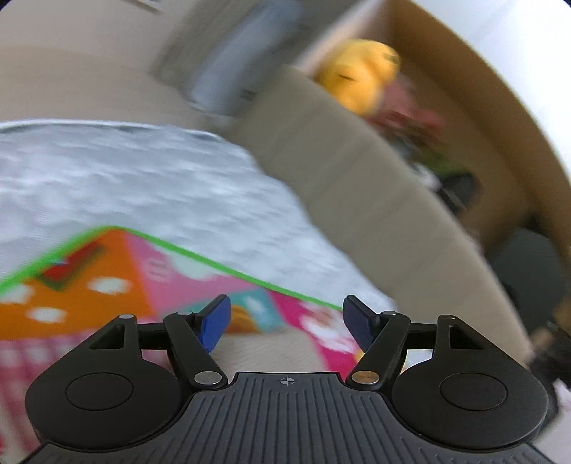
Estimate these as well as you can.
Which has the larger depth value, the spot at 416,327 or the spot at 494,241?
=> the spot at 494,241
Quick one: depth of the spot at 301,39?
=> around 114.4 cm
From the camera's viewpoint, is the spot at 166,332 closer in than the spot at 128,274?
=> yes
Estimate the camera's range to the spot at 370,219.
=> around 75.6 cm
What's the depth of the spot at 311,266 in this frame?
=> around 59.2 cm
How much is the distance from the spot at 416,327 to the spot at 370,219?
=> around 70.3 cm
